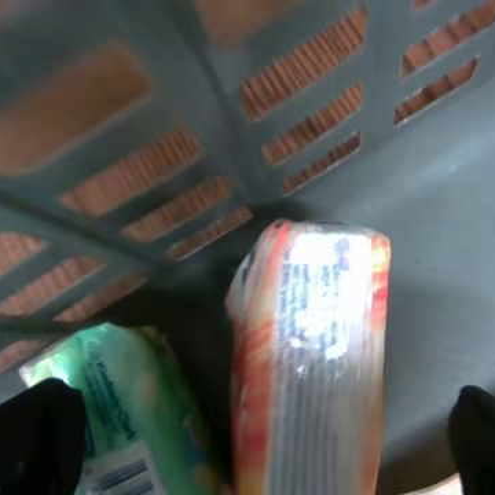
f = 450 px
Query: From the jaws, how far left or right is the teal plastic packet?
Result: 0.9 inches to the left
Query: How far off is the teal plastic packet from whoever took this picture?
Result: 3.7 inches
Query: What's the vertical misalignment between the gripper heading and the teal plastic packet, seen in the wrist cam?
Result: 0.4 inches down
